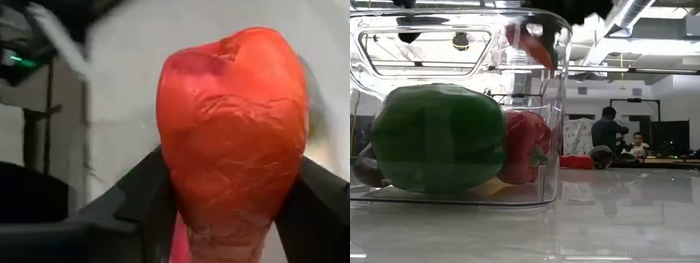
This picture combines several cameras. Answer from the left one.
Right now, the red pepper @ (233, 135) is 3.9cm from the gripper tips.
